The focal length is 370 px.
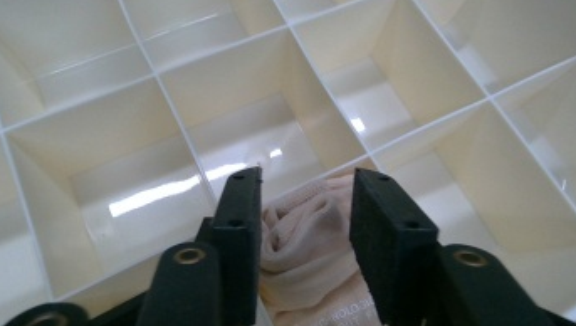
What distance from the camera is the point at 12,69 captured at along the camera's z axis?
6.33 inches

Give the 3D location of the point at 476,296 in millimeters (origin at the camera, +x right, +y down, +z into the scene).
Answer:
(30, 21, 58)

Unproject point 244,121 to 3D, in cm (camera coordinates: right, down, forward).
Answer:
(-2.2, -2.1, 18.5)

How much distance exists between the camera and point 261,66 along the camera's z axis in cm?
16.5

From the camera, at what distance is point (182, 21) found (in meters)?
0.20

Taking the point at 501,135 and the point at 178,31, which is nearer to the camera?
the point at 501,135

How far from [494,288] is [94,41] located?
20.0 centimetres

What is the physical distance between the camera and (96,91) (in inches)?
7.23

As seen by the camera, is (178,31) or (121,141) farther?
(178,31)

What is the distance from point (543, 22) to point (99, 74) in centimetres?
21.7

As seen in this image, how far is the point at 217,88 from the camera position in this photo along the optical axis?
163mm

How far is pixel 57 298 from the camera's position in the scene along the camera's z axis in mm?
105

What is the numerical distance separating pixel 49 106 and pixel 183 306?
169mm

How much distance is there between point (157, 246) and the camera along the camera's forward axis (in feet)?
0.52

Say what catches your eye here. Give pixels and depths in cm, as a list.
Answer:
- rolled beige cloth (308,268): 11.1 cm

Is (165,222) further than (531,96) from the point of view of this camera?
No

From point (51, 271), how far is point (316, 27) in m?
0.14

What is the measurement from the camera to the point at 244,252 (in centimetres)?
7.5
